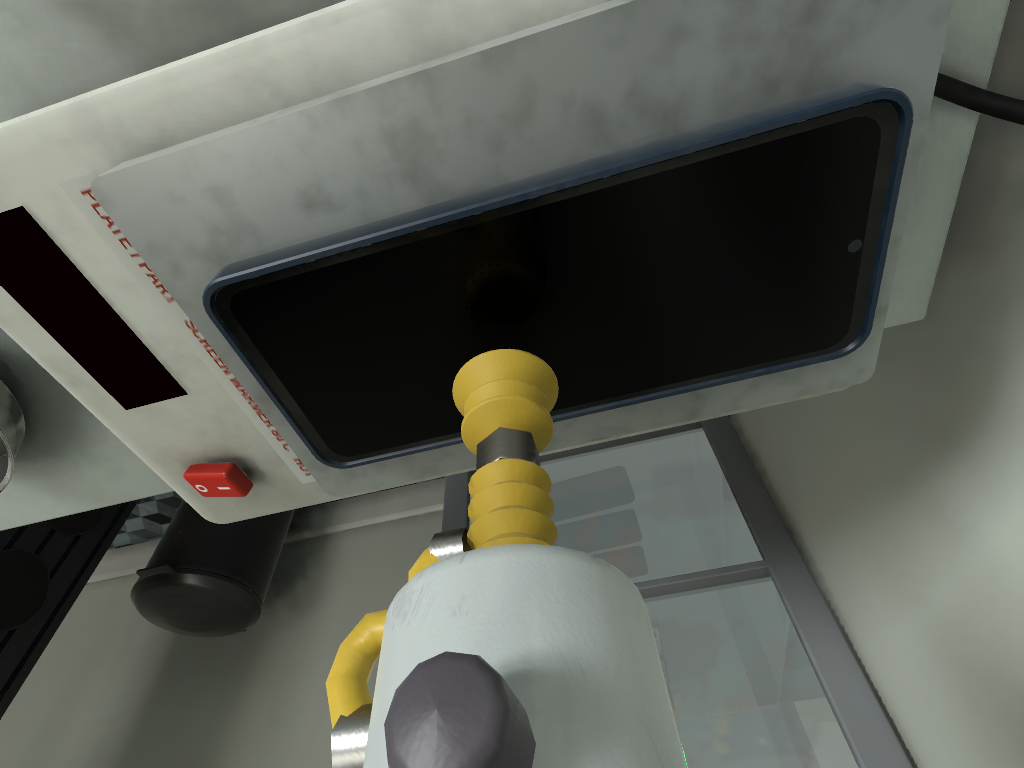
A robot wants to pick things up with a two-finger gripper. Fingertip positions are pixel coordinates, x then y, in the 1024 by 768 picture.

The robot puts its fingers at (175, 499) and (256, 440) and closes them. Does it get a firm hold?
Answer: Yes

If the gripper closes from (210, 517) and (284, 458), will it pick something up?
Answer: No

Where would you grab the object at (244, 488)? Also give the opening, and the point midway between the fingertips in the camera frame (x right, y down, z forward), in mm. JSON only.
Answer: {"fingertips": [[189, 442], [247, 503]], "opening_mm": 36, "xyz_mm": [-109, 34, 198]}

